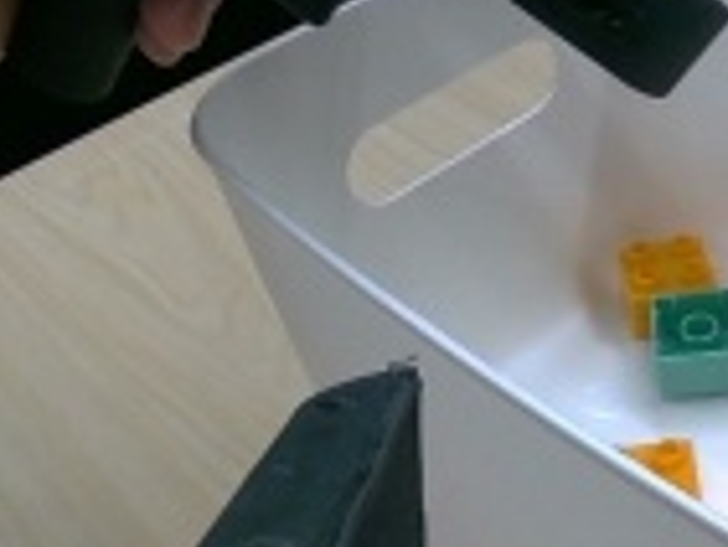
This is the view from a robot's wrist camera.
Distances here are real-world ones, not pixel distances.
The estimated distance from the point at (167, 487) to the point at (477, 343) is 12.0 cm.
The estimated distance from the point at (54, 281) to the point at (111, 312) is 4.3 cm.
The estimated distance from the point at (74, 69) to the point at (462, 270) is 16.1 cm.
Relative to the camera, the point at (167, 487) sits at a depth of 41.0 cm.
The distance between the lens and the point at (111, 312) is 49.9 cm.
